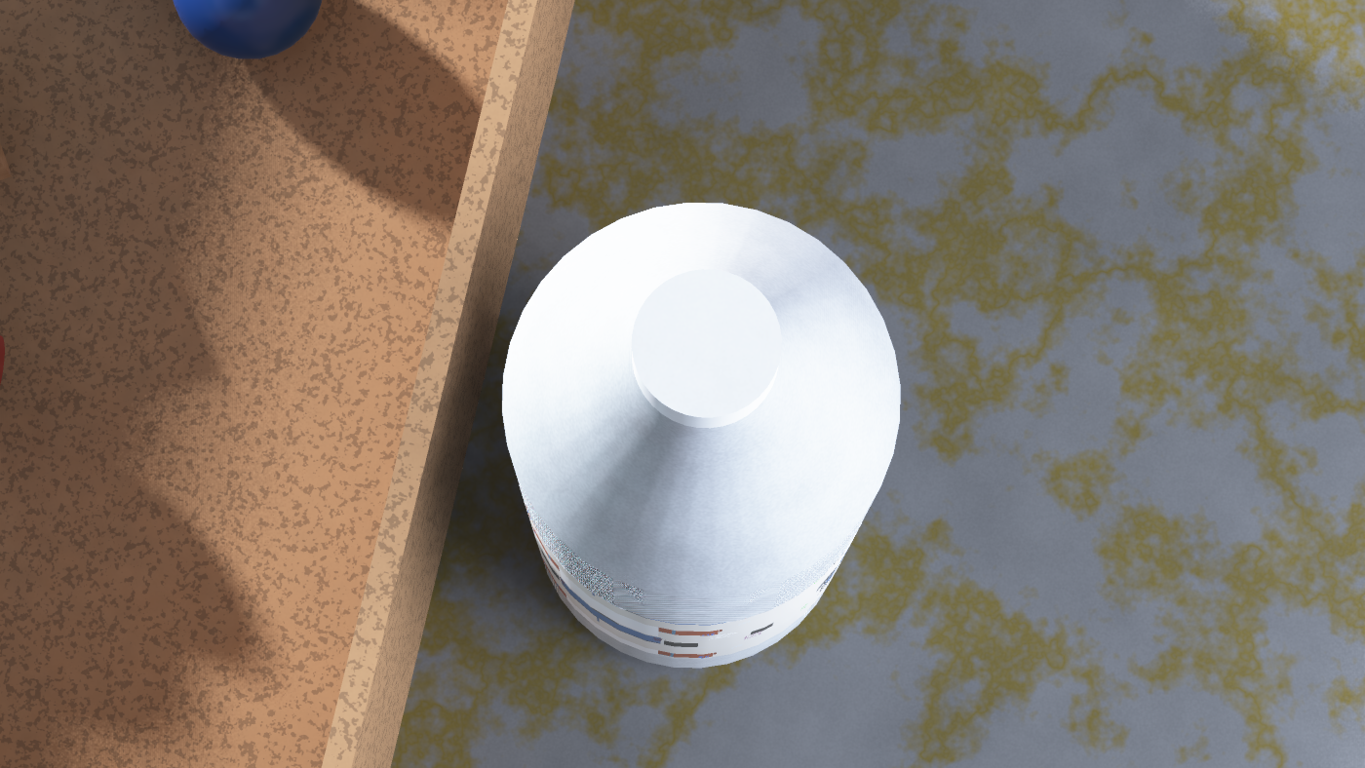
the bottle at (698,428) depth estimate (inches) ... 29.3
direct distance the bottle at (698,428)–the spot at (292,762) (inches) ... 12.5
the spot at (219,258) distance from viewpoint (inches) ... 41.1
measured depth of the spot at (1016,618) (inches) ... 40.7
